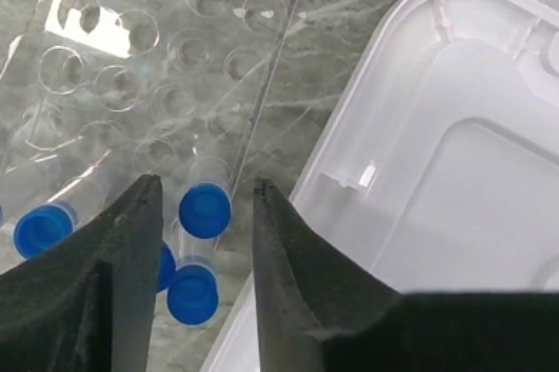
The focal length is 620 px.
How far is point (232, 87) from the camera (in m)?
0.234
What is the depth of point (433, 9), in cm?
19.0
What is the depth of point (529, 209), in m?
0.203
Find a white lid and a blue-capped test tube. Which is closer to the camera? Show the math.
White lid: pixel (518, 122), depth: about 19.6 cm
Blue-capped test tube: pixel (206, 196), depth: about 14.9 cm
Compare the depths: 14.9 < 19.6
Closer to the camera: blue-capped test tube
